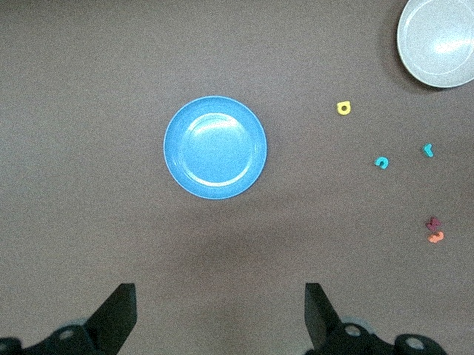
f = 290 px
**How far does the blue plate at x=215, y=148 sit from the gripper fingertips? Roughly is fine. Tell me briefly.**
I estimate 17 inches.

